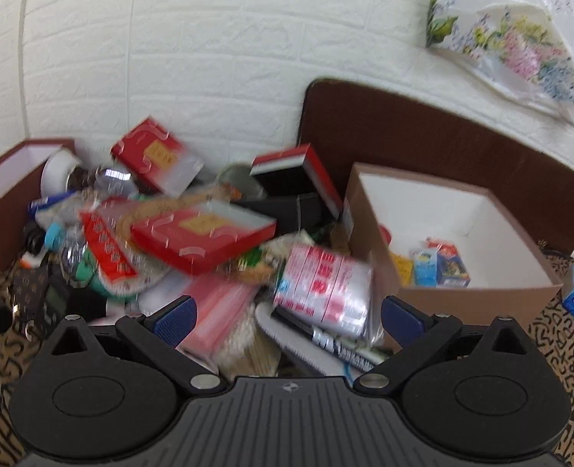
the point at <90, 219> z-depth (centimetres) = 25.4
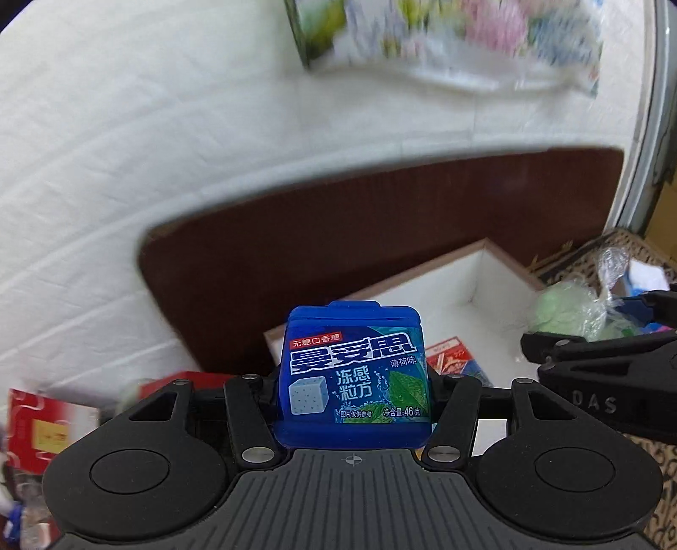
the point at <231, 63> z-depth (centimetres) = 17.8
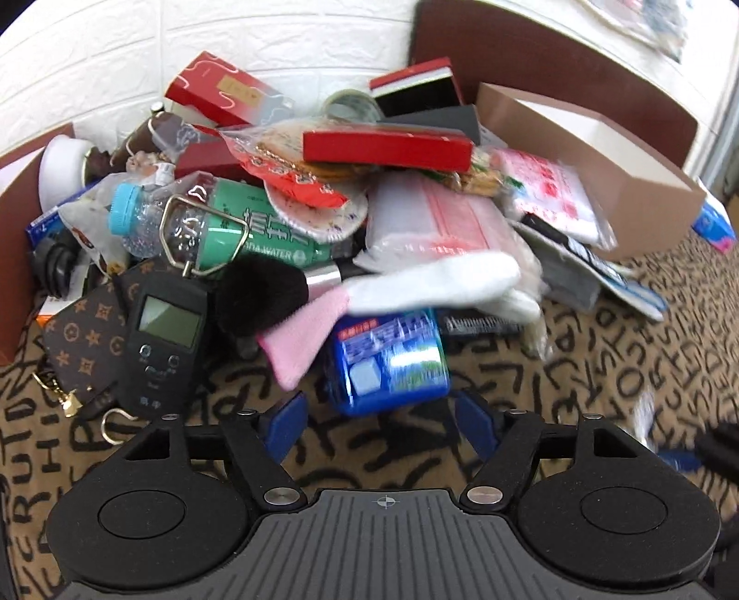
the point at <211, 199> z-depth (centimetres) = 16.8
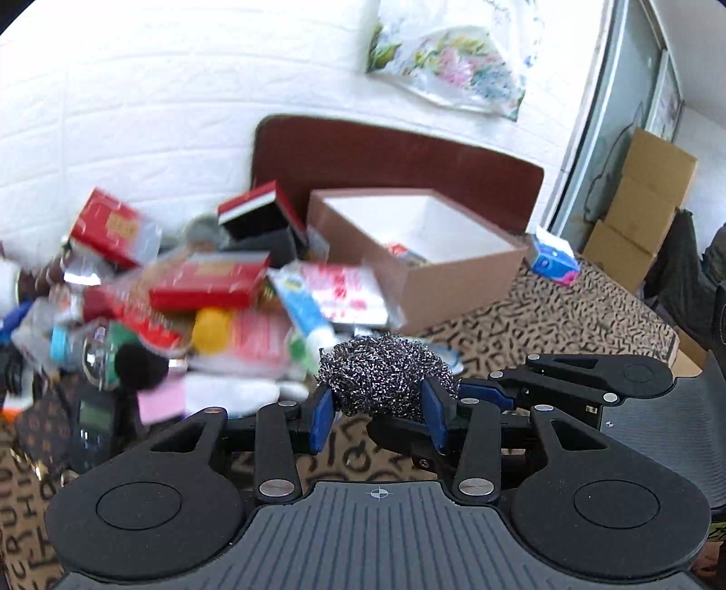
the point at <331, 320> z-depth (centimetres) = 37.1
